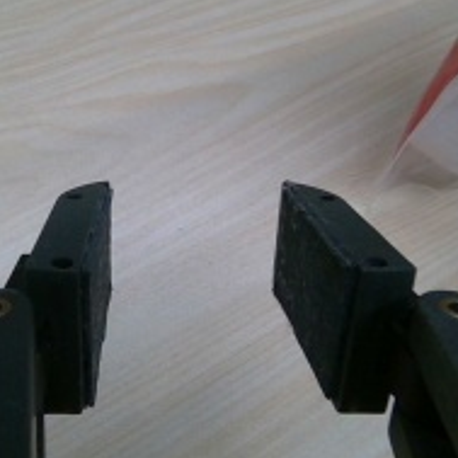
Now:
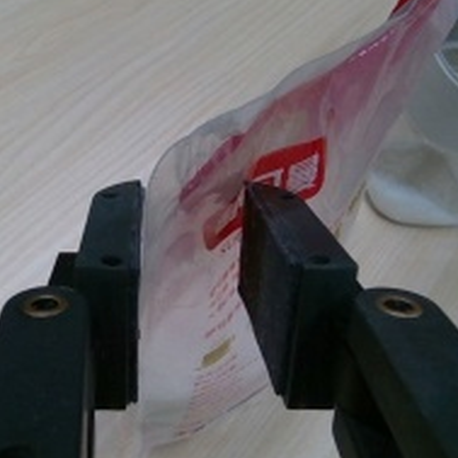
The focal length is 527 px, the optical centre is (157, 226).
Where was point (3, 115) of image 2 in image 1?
out of view
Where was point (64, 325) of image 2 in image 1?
on the gripper
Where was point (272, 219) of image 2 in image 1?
on the gripper
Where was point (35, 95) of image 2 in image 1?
out of view
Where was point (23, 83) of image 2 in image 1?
out of view
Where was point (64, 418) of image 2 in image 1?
on the gripper
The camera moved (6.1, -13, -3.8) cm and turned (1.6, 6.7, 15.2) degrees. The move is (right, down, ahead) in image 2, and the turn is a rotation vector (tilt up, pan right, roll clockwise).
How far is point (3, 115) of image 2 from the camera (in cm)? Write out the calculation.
In image 1: out of view, so can't triangulate
Depth by eye ≈ 35.7 cm
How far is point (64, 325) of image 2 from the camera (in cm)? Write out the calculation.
In image 1: it moves with the camera, so can't triangulate
Depth by eye ≈ 7.0 cm
